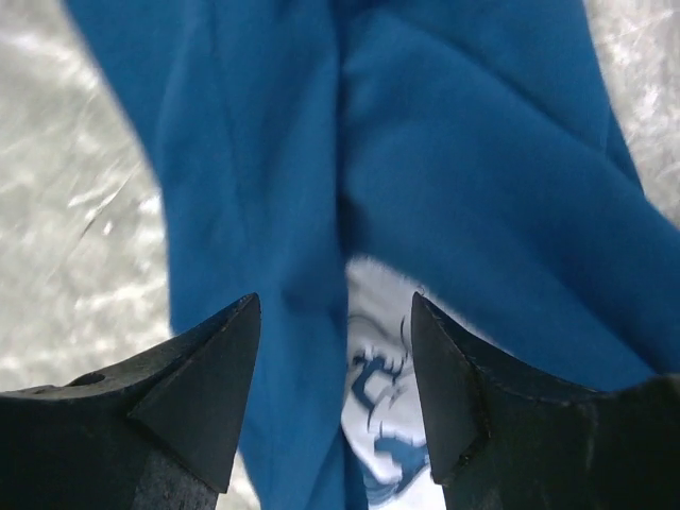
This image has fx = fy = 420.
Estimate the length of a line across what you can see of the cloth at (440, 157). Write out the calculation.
True size ~ 18.7 cm
Opposite edges: (169, 274), (604, 88)
Size in pixels = sqrt((604 - 169)**2 + (274 - 88)**2) = 473 px
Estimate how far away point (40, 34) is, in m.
0.177
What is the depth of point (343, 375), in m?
0.182
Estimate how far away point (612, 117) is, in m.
0.143
